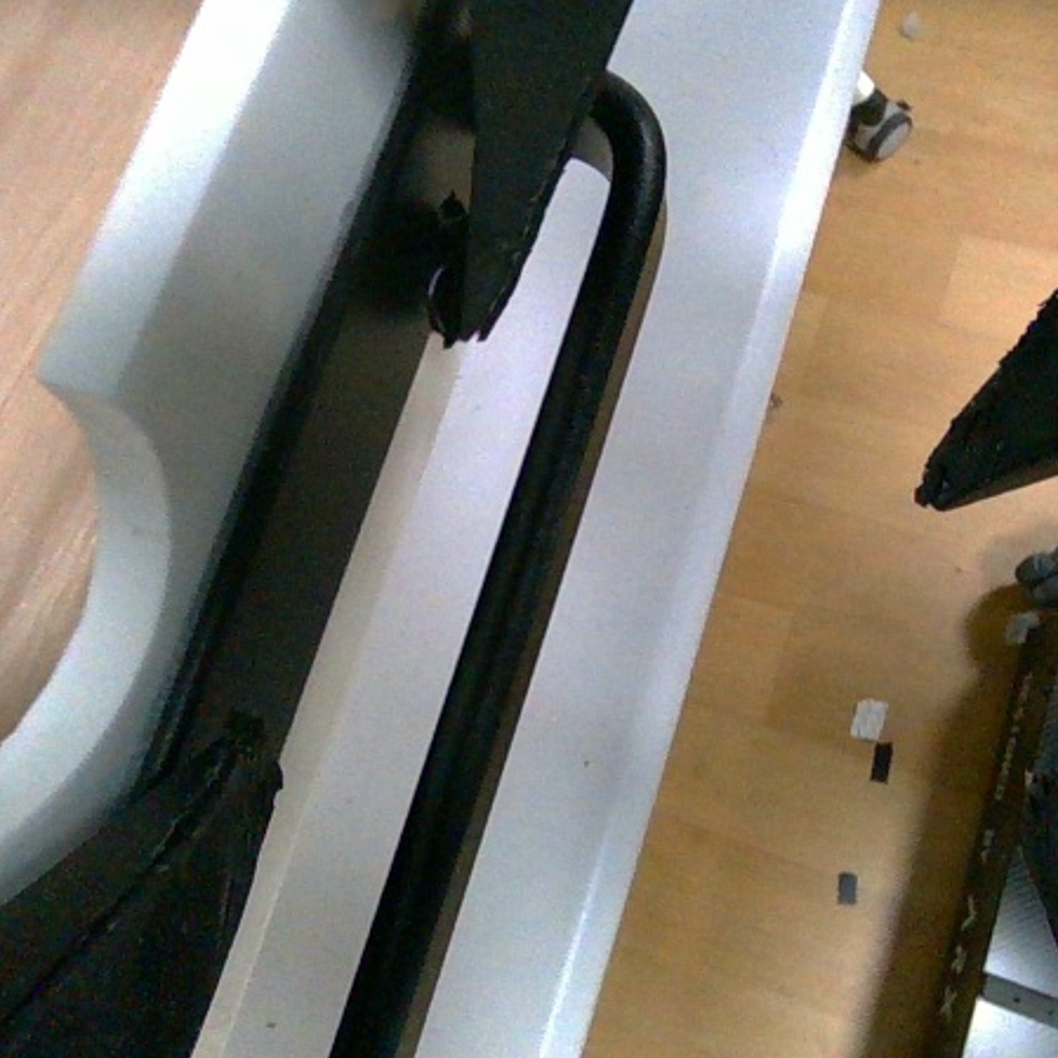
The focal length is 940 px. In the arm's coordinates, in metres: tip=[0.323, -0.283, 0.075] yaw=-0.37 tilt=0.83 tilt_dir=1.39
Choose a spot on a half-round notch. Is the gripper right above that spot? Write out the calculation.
Half-round notch: at (126, 526)
Going straight down, the gripper lands at: (716, 809)
Offset right in the image ≈ -0.045 m
Offset up in the image ≈ 0.018 m
Image right, in the arm's axes = (cos(yaw), sin(yaw)) = (cos(-0.37), sin(-0.37)) = (0.932, -0.362)
Image up, in the arm's axes = (-sin(yaw), cos(yaw)) = (0.362, 0.932)
Move = offset right × image right + offset up × image up = -0.045 × (0.932, -0.362) + 0.018 × (0.362, 0.932) = (-0.035, 0.033) m
New position = tip + move = (0.323, -0.283) + (-0.035, 0.033) = (0.288, -0.250) m
Length of the move = √((-0.035)² + 0.033²) = 0.048 m
Lined up (within 0.02 m)? 0.048 ≥ 0.02, so no
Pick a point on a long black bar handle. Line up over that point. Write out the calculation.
Long black bar handle: at (500, 646)
Going straight down, the gripper lands at: (716, 809)
Offset right in the image ≈ -0.014 m
Offset up in the image ≈ 0.009 m
Image right, in the arm's axes = (cos(yaw), sin(yaw)) = (cos(-0.37), sin(-0.37)) = (0.932, -0.362)
Image up, in the arm's axes = (-sin(yaw), cos(yaw)) = (0.362, 0.932)
Move = offset right × image right + offset up × image up = -0.014 × (0.932, -0.362) + 0.009 × (0.362, 0.932) = (-0.010, 0.013) m
New position = tip + move = (0.323, -0.283) + (-0.010, 0.013) = (0.313, -0.270) m
Length of the move = √((-0.010)² + 0.013²) = 0.016 m
Lined up already (within 0.02 m)? 0.016 < 0.02, so yes
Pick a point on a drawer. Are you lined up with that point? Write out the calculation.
Drawer: at (630, 550)
Going straight down, the gripper lands at: (716, 809)
Offset right in the image ≈ -0.015 m
Offset up in the image ≈ 0.067 m
Image right, in the arm's axes = (cos(yaw), sin(yaw)) = (cos(-0.37), sin(-0.37)) = (0.932, -0.362)
Image up, in the arm's axes = (-sin(yaw), cos(yaw)) = (0.362, 0.932)
Move = offset right × image right + offset up × image up = -0.015 × (0.932, -0.362) + 0.067 × (0.362, 0.932) = (0.010, 0.068) m
New position = tip + move = (0.323, -0.283) + (0.010, 0.068) = (0.333, -0.215) m
Length of the move = √(0.010² + 0.068²) = 0.069 m
Lined up (within 0.02 m)? 0.069 ≥ 0.02, so no
